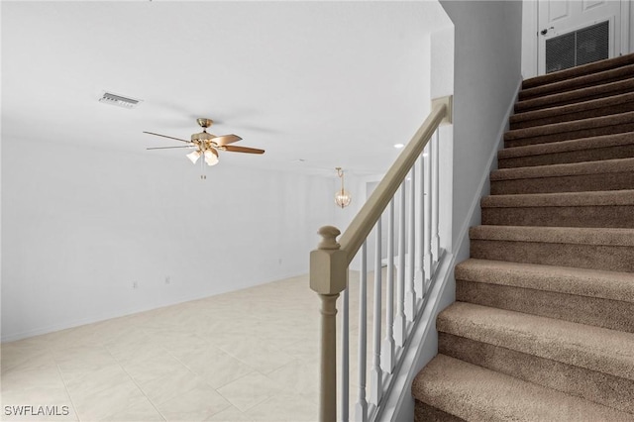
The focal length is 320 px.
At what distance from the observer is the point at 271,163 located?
602 cm

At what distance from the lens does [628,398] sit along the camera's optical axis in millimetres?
1051

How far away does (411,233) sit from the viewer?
1457mm

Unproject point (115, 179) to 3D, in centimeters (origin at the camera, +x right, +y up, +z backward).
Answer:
(-295, 46, -464)

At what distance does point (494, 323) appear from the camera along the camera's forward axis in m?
1.35

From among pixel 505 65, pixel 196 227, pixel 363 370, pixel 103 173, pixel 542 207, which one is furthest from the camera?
pixel 196 227

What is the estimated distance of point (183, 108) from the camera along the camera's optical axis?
9.31 feet

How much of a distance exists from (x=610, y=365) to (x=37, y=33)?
2.89 metres

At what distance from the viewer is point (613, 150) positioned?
199 cm

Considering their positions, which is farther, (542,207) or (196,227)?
(196,227)

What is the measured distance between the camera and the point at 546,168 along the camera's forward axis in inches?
79.7

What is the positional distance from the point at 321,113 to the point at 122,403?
9.64ft

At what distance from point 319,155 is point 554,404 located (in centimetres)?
440

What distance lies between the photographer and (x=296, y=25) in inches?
64.4

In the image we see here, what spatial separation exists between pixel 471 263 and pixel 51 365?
4.00 m

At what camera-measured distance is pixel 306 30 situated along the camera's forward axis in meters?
1.68

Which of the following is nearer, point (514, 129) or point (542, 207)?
point (542, 207)

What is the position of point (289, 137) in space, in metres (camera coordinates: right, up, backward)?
(-0.34, 0.92, -3.94)

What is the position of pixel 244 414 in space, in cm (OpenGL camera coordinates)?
(-53, -149, -231)

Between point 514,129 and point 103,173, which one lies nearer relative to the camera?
point 514,129

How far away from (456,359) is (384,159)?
444cm

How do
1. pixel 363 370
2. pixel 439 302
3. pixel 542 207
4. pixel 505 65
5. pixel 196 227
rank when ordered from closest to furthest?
pixel 363 370
pixel 439 302
pixel 542 207
pixel 505 65
pixel 196 227

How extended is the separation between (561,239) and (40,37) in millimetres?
2888
